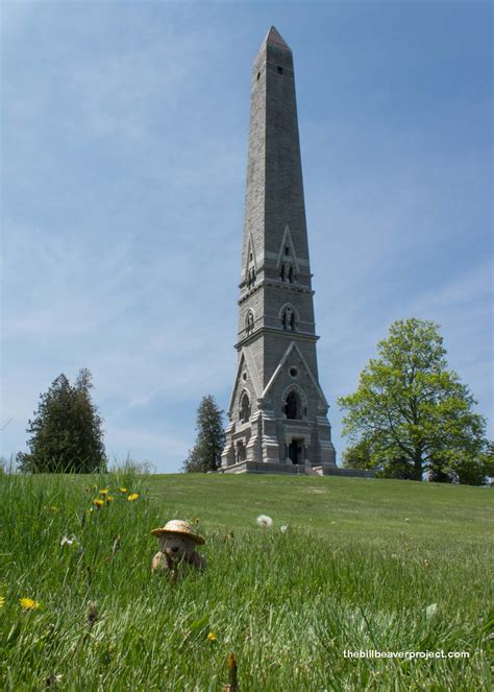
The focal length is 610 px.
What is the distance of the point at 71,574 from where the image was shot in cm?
371

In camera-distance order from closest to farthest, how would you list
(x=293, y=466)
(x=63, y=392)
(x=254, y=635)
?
(x=254, y=635), (x=293, y=466), (x=63, y=392)

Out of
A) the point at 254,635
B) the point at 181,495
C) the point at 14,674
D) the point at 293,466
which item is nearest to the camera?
the point at 14,674

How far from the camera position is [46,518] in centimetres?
447

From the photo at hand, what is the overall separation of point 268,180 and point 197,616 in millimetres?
44565

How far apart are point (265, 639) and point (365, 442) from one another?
147 feet

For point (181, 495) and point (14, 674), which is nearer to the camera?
point (14, 674)

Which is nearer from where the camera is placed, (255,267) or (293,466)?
(293,466)

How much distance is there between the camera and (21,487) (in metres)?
4.99

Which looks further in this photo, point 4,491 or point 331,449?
point 331,449

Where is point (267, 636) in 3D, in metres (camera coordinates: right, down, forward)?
(0.09, 1.30, 2.72)

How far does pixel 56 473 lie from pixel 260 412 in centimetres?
3496

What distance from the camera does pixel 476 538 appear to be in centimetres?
1094

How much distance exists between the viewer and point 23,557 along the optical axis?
3885mm

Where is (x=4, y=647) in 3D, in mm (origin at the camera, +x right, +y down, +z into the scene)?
(-872, 1084, 2182)

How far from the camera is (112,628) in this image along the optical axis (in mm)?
2469

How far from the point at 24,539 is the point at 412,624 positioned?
261 cm

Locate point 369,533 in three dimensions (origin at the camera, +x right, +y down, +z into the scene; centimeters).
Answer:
(205, 315, 1016)

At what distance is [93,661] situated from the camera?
2.09 m

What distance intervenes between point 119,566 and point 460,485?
3331cm

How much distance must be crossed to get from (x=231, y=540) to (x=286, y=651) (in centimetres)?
278

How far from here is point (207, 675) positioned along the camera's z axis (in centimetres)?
215

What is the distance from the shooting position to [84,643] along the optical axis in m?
2.26
